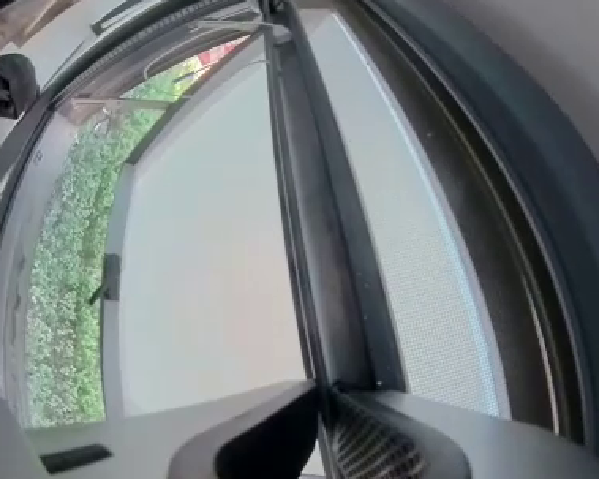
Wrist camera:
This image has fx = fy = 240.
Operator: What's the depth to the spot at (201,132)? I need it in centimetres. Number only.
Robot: 51.6
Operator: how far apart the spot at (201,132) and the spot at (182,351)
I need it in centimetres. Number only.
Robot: 45.8
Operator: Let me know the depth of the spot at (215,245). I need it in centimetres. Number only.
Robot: 36.9
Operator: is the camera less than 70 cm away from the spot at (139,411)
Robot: Yes.
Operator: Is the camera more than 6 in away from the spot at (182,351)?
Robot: Yes.
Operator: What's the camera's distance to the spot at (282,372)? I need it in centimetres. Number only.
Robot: 24.8
